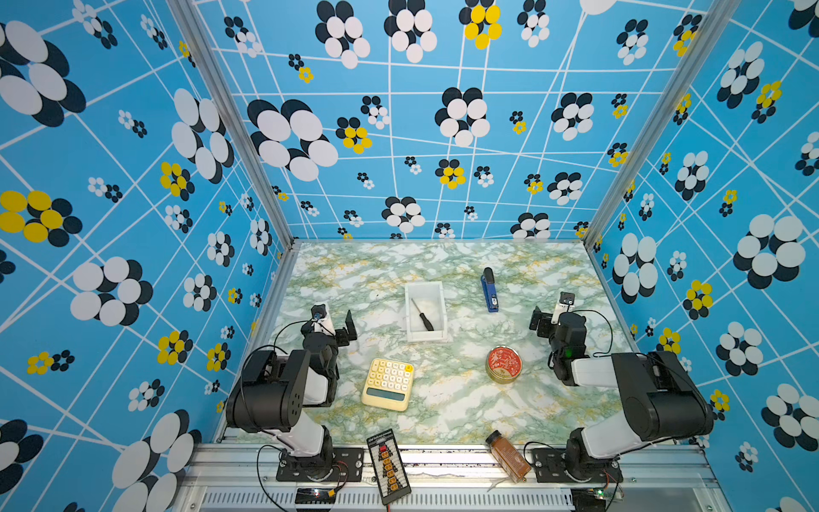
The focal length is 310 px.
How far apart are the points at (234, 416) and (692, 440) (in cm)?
104.0
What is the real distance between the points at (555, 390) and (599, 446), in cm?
25.4
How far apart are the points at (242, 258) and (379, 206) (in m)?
0.479
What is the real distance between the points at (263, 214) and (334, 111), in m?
0.454
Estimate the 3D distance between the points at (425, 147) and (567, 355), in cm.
70.8
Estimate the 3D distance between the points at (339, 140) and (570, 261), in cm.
90.5
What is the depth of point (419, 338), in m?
0.951
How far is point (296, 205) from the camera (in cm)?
114.0
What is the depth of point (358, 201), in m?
1.128
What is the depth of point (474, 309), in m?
1.032
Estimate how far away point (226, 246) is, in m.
0.892
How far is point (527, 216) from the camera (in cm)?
118.0
